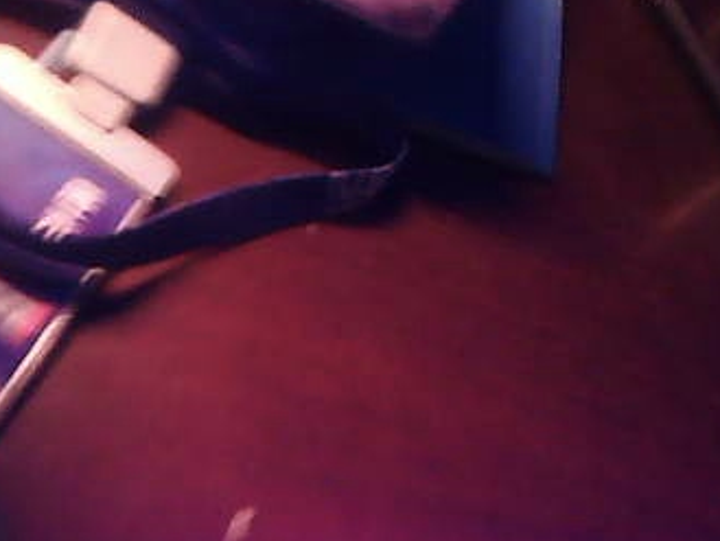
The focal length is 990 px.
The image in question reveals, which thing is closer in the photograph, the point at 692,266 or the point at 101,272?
the point at 101,272

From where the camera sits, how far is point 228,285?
0.895 feet

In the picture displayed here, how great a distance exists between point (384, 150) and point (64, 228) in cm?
10.7

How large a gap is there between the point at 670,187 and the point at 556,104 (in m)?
0.051

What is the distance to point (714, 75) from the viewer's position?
1.320ft

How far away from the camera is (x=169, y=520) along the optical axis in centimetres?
23.3

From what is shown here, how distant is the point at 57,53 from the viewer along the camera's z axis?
280mm

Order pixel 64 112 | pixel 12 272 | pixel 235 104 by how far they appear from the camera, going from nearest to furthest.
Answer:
pixel 12 272 → pixel 64 112 → pixel 235 104

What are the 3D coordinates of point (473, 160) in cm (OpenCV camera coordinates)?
(3.7, -3.6, 33.5)

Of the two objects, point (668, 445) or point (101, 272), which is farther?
point (668, 445)

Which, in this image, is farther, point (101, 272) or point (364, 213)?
point (364, 213)

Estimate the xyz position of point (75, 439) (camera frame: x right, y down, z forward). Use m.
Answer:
(-0.069, 0.041, 0.233)

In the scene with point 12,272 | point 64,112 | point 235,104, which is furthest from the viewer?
point 235,104

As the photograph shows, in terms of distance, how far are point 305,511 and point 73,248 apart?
0.292 ft

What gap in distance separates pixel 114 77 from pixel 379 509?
0.460ft

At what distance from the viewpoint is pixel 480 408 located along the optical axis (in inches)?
11.34

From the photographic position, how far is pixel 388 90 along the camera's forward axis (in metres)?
0.321

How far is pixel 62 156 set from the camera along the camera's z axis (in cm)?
26.3

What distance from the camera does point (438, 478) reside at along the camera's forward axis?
10.64 inches

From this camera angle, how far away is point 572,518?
0.282 meters

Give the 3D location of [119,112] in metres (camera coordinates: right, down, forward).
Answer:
(-0.067, -0.044, 0.277)

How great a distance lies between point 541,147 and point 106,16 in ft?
0.492
